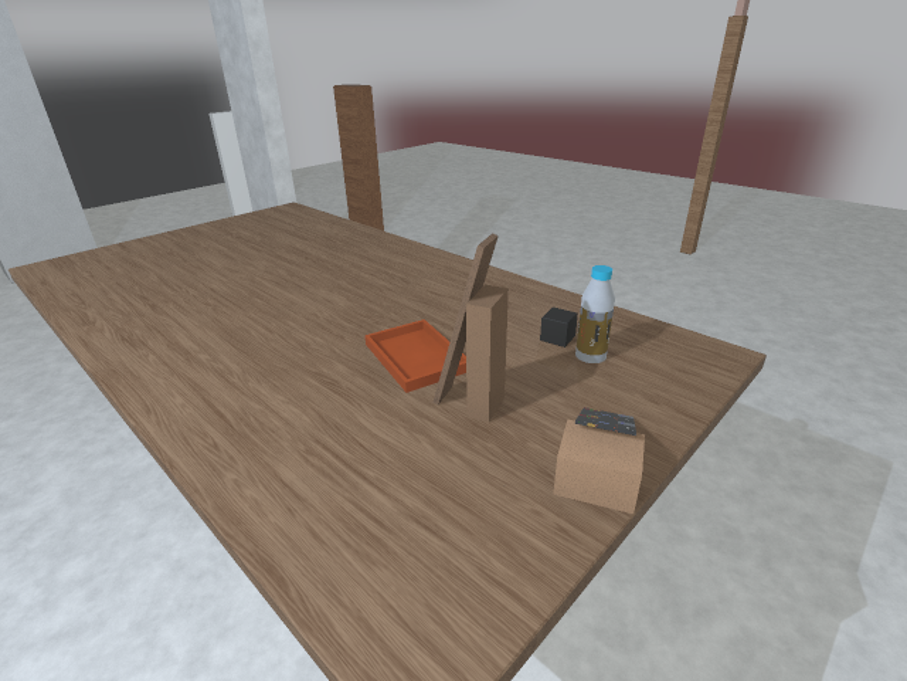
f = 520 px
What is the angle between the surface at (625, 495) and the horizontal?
90 deg.
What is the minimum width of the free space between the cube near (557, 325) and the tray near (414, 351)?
15.1 cm.
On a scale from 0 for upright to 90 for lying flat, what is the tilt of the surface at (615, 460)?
90 deg.
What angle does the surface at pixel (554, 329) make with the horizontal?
89 deg.
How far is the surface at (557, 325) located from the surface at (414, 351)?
24.4 cm.
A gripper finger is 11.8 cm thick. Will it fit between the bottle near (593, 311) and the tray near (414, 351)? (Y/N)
Y.
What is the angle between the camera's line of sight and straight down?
60 deg.
